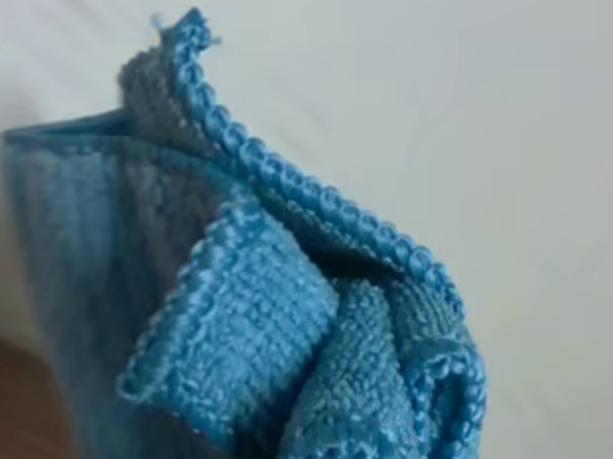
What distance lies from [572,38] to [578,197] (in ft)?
0.298

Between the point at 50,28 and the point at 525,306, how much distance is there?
0.287m

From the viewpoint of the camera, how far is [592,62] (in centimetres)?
28.4

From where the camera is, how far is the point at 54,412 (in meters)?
0.338

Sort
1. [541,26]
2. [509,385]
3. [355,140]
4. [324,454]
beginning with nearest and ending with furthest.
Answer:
[324,454], [541,26], [355,140], [509,385]

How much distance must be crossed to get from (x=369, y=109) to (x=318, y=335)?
233mm

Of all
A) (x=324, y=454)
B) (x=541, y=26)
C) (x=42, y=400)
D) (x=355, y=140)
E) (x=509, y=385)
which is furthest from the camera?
(x=509, y=385)

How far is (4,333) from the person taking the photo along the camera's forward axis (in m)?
0.343

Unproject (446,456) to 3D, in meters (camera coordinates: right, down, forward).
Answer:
(0.017, 0.027, 0.074)

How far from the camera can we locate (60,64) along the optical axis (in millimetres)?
290

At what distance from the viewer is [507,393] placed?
0.434 m

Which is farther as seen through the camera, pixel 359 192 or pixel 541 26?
pixel 359 192

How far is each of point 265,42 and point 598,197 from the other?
0.628 ft

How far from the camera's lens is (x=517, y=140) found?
0.310 m

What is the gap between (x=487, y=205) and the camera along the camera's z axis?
334 mm

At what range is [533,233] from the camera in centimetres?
34.6

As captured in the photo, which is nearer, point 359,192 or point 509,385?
point 359,192

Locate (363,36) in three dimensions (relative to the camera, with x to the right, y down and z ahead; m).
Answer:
(0.026, -0.083, 0.280)

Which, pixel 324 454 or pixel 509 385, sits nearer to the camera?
pixel 324 454

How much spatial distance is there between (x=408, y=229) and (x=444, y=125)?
64 millimetres

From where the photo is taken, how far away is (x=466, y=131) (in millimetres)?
307

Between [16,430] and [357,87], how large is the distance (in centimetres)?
22.7

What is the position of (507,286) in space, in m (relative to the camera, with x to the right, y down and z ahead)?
(0.121, 0.034, 0.370)
